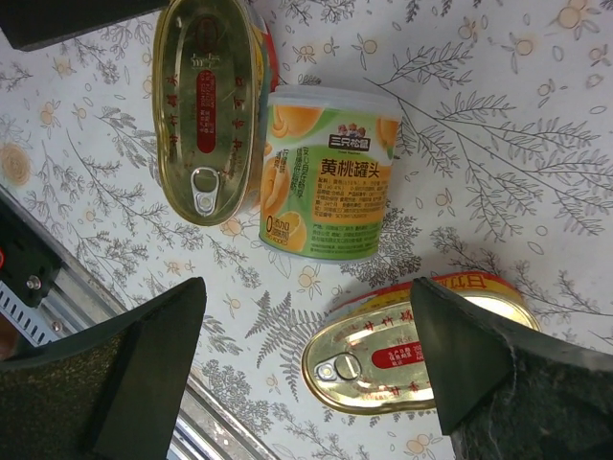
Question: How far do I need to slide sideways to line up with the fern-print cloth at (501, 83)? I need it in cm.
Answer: right: 11.2

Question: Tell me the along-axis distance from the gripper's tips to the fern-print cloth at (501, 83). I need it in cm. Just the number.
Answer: 12.6

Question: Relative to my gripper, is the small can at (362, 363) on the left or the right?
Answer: right

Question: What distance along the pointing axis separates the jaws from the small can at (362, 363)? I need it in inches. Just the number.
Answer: 0.4

